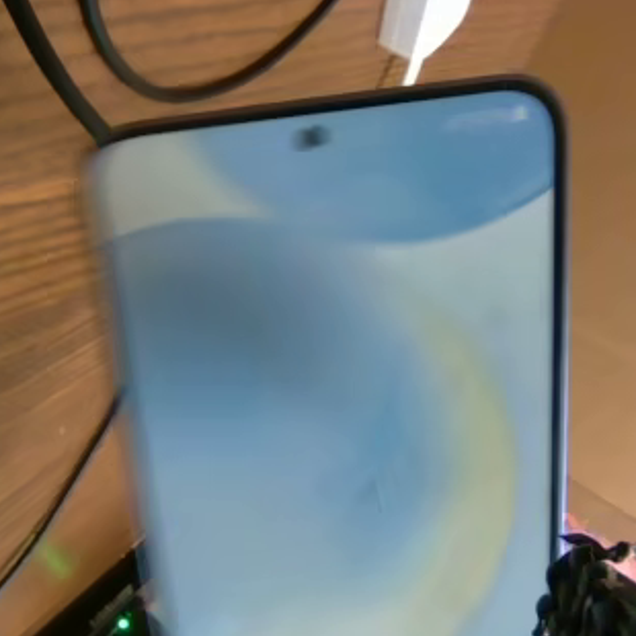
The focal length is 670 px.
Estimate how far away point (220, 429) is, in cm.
11.6
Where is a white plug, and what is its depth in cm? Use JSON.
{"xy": [405, 31], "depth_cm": 34.2}
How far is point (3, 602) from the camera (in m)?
0.38
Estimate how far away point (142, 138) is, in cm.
10.2
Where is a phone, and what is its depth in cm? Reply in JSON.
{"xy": [333, 230], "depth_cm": 10.9}
